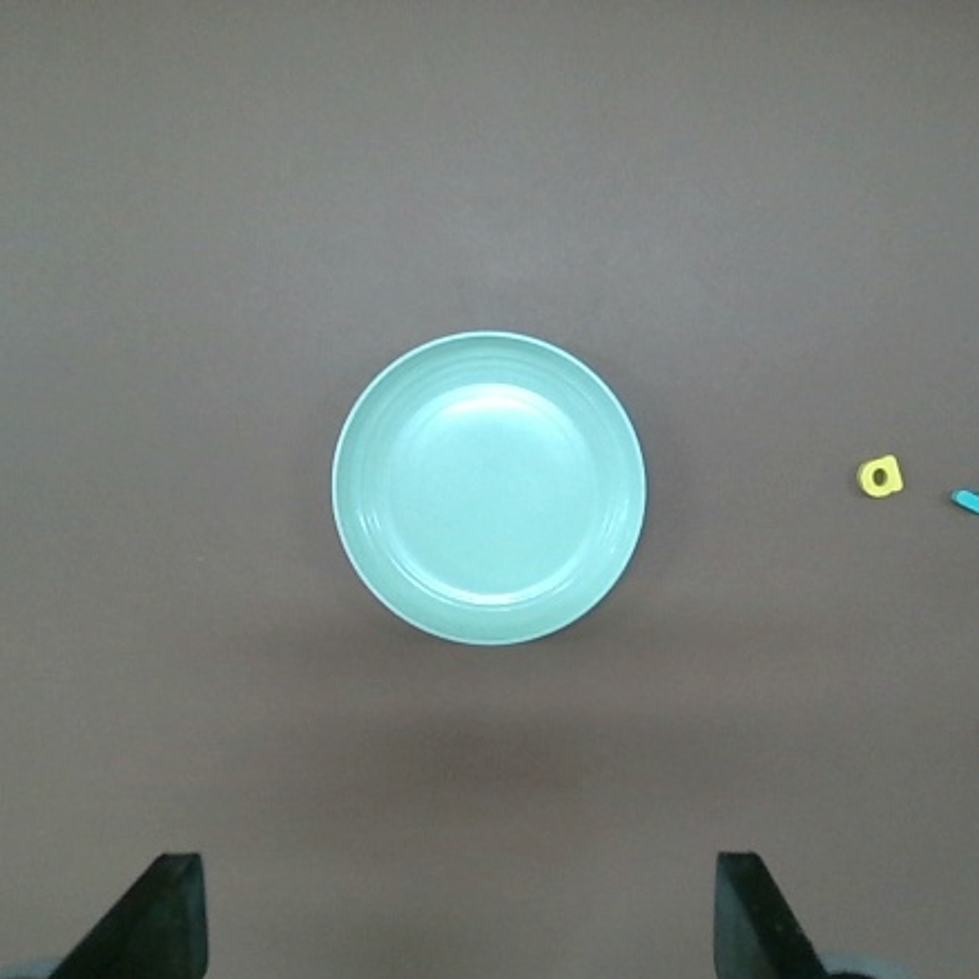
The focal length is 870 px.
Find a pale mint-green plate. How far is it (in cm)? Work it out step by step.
Pixel: (489, 467)
Edge pixels: (333, 488), (643, 488)
Span in pixels = 643 - 333 = 310 px
Physical span: about 19.5 cm
Depth = focal length * physical span / span in pixels = 870 * 19.5 / 310 = 54.7 cm
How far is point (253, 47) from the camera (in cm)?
53.1
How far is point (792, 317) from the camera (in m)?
0.55
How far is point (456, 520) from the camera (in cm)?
56.2
